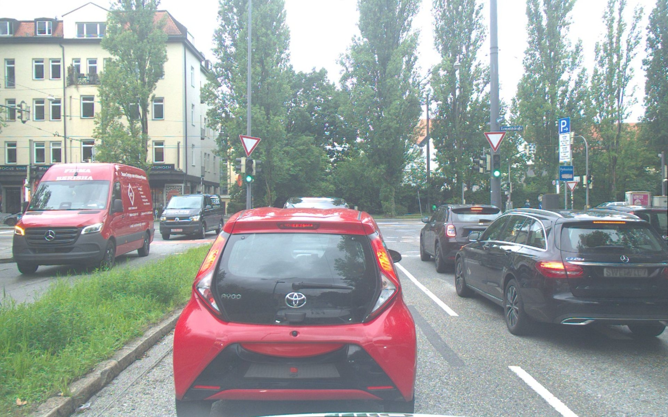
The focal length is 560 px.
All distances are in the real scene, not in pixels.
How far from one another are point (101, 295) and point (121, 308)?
0.85 meters

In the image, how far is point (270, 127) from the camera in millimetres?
50152

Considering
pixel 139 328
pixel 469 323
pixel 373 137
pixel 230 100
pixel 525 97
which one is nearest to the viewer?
pixel 139 328

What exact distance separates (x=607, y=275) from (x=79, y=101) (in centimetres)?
6074

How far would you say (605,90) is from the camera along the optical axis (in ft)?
203

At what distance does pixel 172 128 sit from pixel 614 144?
47142mm

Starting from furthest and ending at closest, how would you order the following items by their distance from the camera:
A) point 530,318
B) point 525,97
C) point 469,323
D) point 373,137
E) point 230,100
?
point 525,97
point 230,100
point 373,137
point 469,323
point 530,318

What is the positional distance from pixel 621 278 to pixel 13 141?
215 ft

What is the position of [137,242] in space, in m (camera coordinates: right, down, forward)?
(-5.59, 0.99, 15.54)

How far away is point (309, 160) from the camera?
59.5 metres

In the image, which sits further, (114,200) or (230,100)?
(230,100)

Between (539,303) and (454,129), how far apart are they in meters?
53.2

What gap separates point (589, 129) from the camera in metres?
58.7

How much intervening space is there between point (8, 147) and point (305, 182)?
31.7 metres

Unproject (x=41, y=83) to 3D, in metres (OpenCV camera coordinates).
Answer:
(-31.33, -12.18, 59.06)

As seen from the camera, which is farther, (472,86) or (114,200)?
(472,86)

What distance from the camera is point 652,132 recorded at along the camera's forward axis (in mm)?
63514

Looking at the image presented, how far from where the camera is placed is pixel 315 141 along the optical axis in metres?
65.4

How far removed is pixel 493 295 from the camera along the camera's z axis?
25.8ft

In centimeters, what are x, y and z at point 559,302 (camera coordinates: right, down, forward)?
(230, 97, 586)

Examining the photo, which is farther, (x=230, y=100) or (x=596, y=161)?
(x=596, y=161)

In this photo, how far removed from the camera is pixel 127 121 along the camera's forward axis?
59.1m

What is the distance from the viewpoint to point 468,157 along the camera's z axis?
58.7 metres
